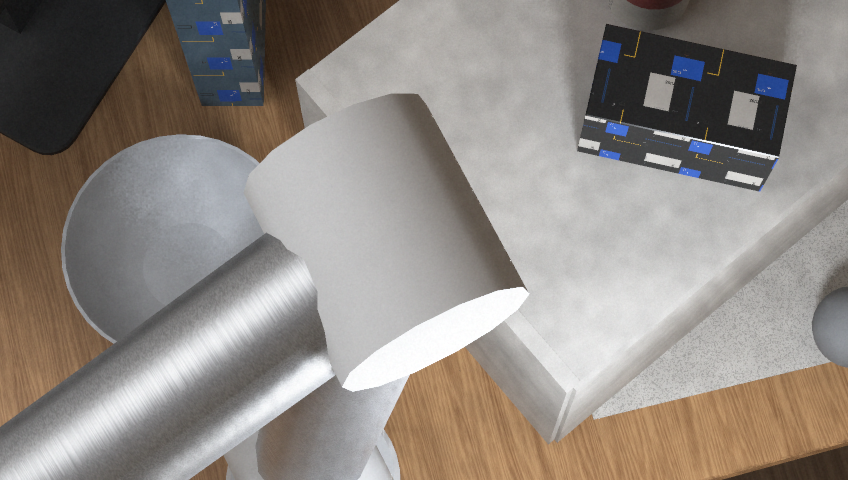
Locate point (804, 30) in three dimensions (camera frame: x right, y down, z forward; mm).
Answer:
(282, -155, 1400)

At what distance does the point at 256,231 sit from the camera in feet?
5.140

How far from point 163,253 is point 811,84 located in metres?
0.549

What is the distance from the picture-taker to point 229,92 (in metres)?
1.580

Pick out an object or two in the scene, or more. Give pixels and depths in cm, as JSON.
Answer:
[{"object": "bowl", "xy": [154, 227], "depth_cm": 157.8}]

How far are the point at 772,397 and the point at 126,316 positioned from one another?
1.745 feet

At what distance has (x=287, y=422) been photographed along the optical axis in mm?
1196

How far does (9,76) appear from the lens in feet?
5.283

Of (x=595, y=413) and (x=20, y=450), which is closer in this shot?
(x=20, y=450)

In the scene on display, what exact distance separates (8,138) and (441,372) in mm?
420

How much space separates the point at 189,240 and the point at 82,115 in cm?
14.3

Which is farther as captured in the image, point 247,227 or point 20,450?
point 247,227

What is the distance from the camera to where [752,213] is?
1361 mm

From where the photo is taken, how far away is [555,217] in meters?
1.361

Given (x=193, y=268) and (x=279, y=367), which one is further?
(x=193, y=268)

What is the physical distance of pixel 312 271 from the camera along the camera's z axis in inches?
36.44

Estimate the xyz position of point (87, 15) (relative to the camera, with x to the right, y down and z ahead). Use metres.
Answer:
(-0.290, -0.193, 1.625)

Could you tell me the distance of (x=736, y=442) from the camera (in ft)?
5.028
